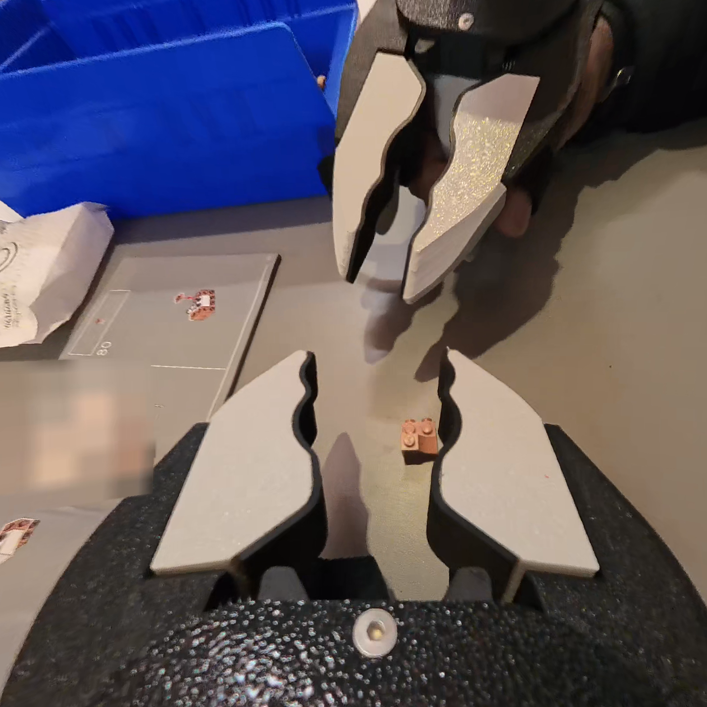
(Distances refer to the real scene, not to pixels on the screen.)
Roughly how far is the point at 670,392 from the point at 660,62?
19.7 centimetres

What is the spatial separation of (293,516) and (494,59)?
17.9 cm

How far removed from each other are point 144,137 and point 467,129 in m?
0.223

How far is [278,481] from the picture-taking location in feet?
0.245

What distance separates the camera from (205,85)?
233 mm

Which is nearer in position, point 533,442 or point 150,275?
point 533,442

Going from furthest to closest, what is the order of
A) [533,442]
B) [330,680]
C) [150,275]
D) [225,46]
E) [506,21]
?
[150,275] → [225,46] → [506,21] → [533,442] → [330,680]

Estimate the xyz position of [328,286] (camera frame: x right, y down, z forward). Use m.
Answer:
(-0.014, -0.041, 0.241)

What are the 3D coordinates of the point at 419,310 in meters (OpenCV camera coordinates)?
(0.040, -0.024, 0.215)

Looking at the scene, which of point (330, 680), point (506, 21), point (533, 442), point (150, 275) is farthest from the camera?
point (150, 275)

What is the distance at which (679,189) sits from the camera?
8.85 inches

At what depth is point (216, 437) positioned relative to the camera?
8.8 cm

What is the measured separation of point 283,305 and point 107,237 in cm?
17.1

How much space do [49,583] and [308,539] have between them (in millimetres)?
121

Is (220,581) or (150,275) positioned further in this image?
(150,275)

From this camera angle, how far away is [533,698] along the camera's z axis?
0.038 metres

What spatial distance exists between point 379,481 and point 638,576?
11.8 centimetres

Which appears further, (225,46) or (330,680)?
(225,46)

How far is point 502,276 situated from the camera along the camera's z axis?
0.216m

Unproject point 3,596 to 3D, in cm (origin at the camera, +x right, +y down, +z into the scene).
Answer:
(-12.0, 8.6, 12.9)

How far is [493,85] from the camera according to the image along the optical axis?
0.145 meters

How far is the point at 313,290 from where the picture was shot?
0.242 m

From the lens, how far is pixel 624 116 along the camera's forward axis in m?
0.233
